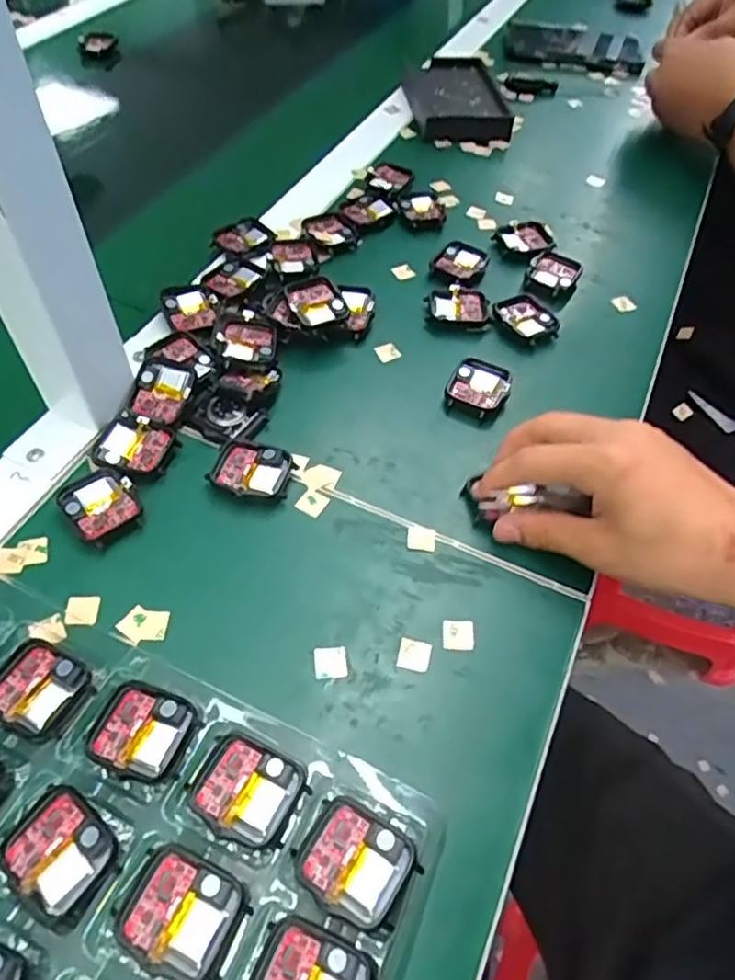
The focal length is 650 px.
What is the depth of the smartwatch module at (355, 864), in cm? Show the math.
Edge pixels: (308, 834), (399, 893)
Actual size ≈ 4.4 cm
Size in pixels = √((399 − 308)² + (893 − 834)²) = 108 px
Depth = focal length × actual size ÷ size in pixels = 650 × 4.4 ÷ 108 = 26.5 cm
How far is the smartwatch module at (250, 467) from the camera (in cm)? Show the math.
Edge pixels: (214, 465), (290, 478)
Actual size ≈ 4.6 cm
Size in pixels = √((290 − 214)² + (478 − 465)²) = 77 px
Depth = focal length × actual size ÷ size in pixels = 650 × 4.6 ÷ 77 = 38.8 cm
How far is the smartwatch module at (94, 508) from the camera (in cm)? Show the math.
Edge pixels: (68, 521), (134, 485)
Actual size ≈ 4.2 cm
Size in pixels = √((134 − 68)² + (521 − 485)²) = 75 px
Depth = focal length × actual size ÷ size in pixels = 650 × 4.2 ÷ 75 = 36.4 cm
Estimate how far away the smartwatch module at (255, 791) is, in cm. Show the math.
Edge pixels: (201, 768), (290, 816)
Actual size ≈ 4.3 cm
Size in pixels = √((290 − 201)² + (816 − 768)²) = 101 px
Depth = focal length × actual size ÷ size in pixels = 650 × 4.3 ÷ 101 = 27.7 cm
